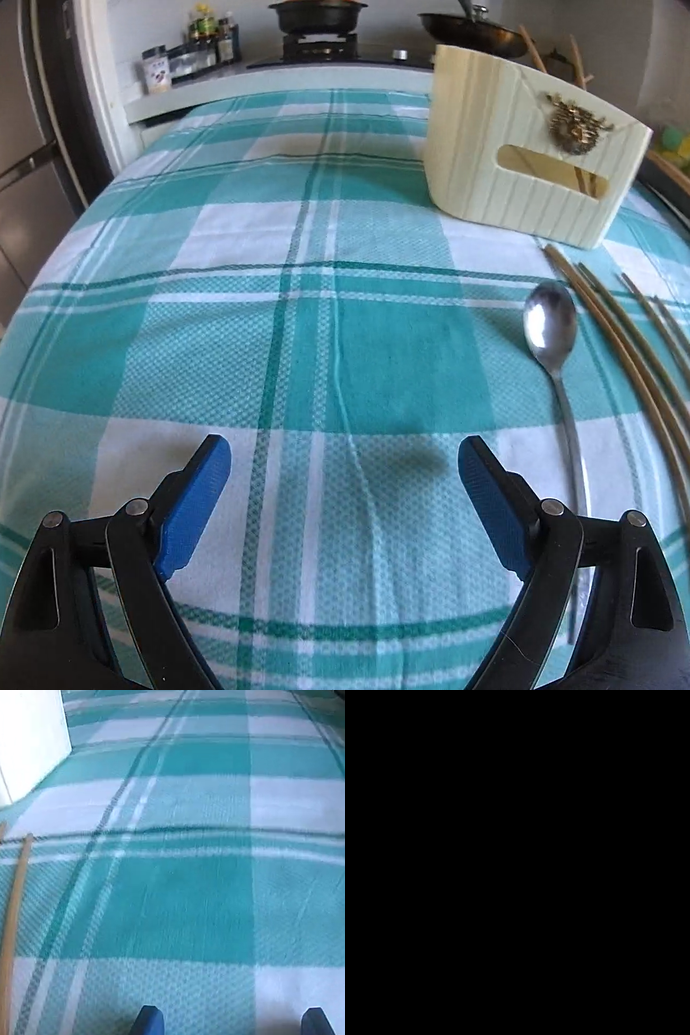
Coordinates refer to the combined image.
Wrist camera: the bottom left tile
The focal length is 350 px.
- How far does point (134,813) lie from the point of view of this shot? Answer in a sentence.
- It's roughly 236 millimeters from the lens.
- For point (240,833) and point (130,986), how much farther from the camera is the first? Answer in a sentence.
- It's 71 millimeters farther away.
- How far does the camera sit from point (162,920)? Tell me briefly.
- Around 160 millimeters.
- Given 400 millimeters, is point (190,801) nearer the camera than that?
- Yes.
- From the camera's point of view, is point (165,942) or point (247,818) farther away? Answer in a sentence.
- Point (247,818) lies farther out.
